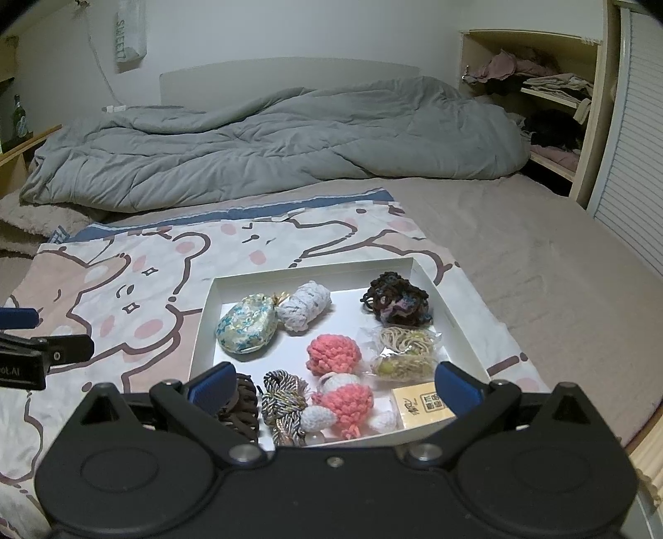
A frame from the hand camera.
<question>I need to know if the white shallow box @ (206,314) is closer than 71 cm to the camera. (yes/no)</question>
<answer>Yes</answer>
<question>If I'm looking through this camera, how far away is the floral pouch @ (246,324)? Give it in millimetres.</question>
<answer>389</answer>
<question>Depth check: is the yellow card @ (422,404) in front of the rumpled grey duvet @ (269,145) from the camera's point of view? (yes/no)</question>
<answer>Yes</answer>
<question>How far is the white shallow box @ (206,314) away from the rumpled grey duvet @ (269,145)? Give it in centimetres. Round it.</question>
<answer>65</answer>
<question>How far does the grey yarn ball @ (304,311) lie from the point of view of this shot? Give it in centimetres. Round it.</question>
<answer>41</answer>
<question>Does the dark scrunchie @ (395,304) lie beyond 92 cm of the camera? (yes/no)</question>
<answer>No</answer>
